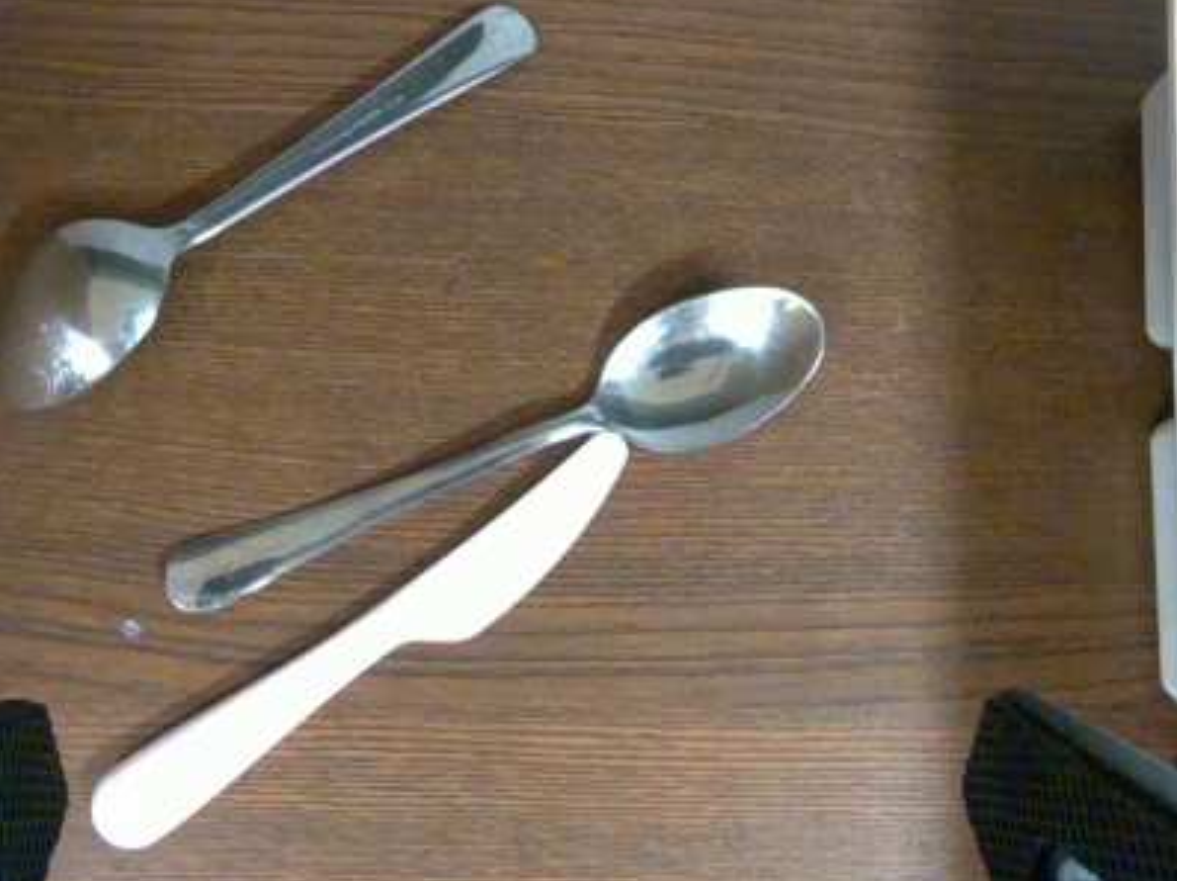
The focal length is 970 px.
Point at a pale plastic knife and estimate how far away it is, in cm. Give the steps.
Position in the image: (443, 609)
Opposite edges: (103, 832), (616, 479)
Apparent span = √((616 − 103)² + (832 − 479)²) = 623 px
Actual span ≈ 17.1 cm
Depth = focal length × actual span / apparent span = 970 × 17.1 / 623 = 26.6 cm
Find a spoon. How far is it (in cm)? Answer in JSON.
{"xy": [718, 357], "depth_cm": 27.8}
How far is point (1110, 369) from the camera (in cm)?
28.8
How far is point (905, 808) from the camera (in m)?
0.27
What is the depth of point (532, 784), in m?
0.27
